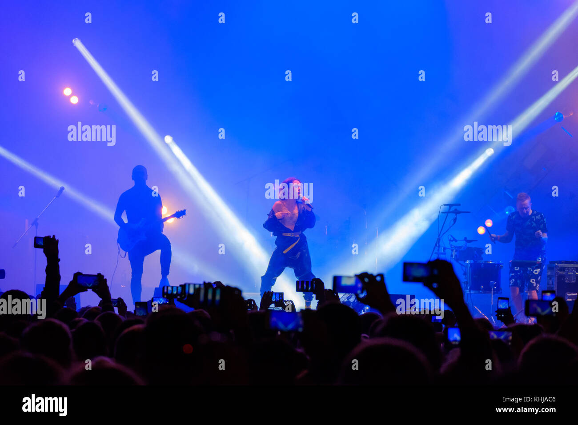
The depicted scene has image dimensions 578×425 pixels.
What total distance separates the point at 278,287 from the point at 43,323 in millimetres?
9482

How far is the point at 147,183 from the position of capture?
37.5ft

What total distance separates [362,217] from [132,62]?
260 inches

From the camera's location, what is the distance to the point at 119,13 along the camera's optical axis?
11.0 metres

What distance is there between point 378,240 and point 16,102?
909cm

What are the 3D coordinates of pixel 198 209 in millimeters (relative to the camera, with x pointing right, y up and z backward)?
(-2210, 70, -11648)

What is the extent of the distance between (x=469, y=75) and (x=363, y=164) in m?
3.28

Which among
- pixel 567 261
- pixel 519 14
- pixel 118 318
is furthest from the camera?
pixel 519 14

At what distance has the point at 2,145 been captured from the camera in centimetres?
1106

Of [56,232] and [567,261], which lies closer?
[567,261]

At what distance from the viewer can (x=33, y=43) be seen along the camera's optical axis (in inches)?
429

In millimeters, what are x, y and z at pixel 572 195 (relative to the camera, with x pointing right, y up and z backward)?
(6765, 398, -11438)

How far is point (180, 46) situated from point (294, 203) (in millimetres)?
4877

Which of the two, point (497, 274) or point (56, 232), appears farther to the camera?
point (56, 232)

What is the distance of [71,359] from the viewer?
202cm

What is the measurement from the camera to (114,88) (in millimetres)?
11352

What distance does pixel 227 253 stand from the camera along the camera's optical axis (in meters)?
11.5

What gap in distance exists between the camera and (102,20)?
10992mm

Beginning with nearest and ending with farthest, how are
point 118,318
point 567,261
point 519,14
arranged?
point 118,318 < point 567,261 < point 519,14

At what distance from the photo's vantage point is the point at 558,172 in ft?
37.9

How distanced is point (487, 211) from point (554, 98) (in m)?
3.11

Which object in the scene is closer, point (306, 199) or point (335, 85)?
point (306, 199)

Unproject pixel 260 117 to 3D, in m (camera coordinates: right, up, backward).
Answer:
(-0.70, 2.31, -11.68)
